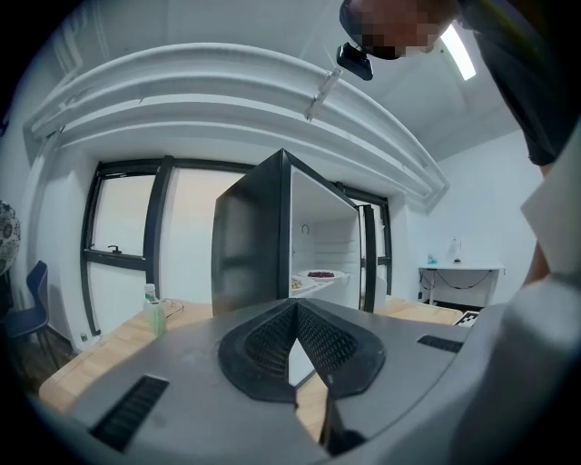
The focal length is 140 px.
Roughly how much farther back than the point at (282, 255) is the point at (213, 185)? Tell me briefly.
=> It's 84.0 centimeters farther away.
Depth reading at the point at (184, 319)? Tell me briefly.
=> Close to 42.1 centimeters.
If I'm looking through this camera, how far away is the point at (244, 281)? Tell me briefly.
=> About 23.9 centimeters.
